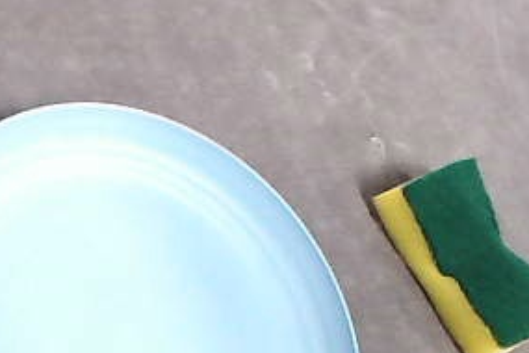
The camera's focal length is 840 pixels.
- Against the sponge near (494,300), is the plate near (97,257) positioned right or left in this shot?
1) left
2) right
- 1) left
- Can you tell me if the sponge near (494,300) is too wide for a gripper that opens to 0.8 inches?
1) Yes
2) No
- 1) Yes
